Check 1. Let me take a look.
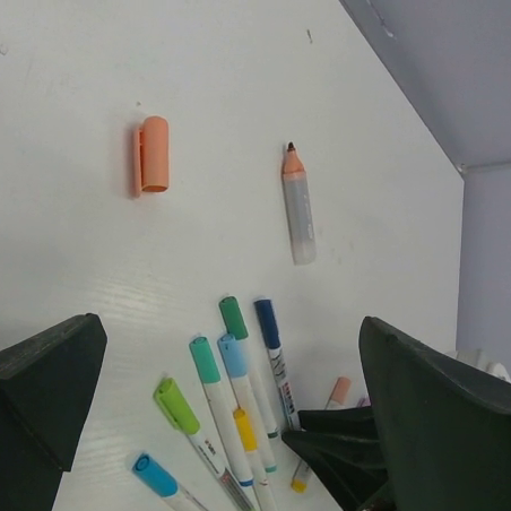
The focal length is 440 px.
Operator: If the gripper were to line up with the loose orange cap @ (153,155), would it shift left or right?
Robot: Left.
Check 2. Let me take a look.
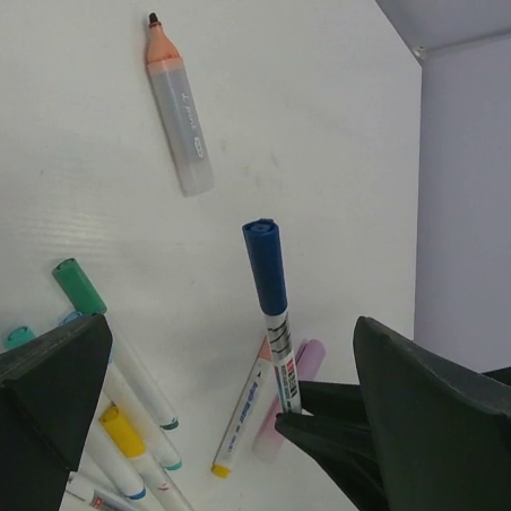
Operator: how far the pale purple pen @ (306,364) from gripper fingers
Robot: 26.5 cm.
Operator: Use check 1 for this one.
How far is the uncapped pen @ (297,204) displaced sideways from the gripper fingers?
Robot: 4.8 cm right.
